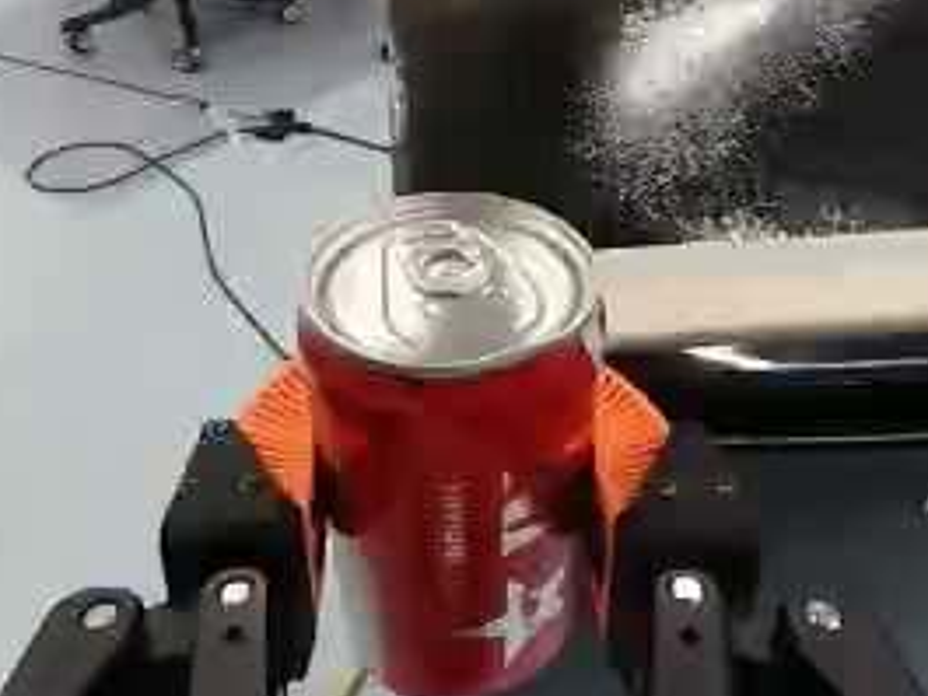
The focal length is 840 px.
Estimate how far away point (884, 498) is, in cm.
32.2
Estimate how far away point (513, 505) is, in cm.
16.5
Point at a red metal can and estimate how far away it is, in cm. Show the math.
Position in the image: (449, 316)
Endpoints: (316, 447), (590, 447)
Apparent size = 590 - 316 = 274 px
Real size: about 5.4 cm
Depth = focal length * real size / apparent size = 840 * 5.4 / 274 = 16.6 cm
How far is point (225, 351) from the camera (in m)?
1.381
